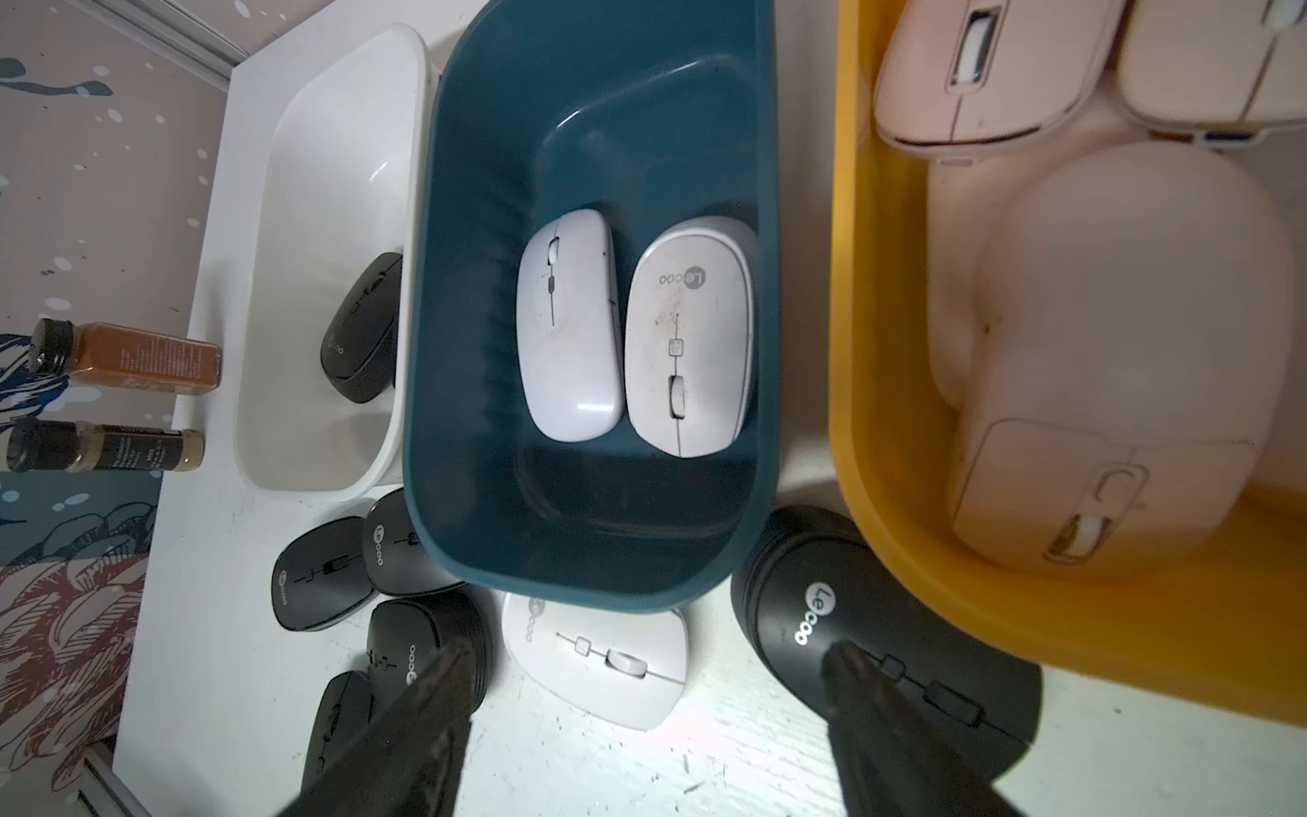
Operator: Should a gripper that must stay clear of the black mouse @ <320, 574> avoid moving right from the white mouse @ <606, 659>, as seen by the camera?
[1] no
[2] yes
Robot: 1
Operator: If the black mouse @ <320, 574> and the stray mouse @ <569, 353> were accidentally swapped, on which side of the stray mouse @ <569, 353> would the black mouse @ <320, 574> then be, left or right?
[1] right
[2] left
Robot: 1
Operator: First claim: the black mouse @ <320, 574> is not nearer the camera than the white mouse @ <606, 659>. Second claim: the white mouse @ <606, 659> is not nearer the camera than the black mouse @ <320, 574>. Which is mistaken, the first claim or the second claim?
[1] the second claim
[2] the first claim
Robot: 1
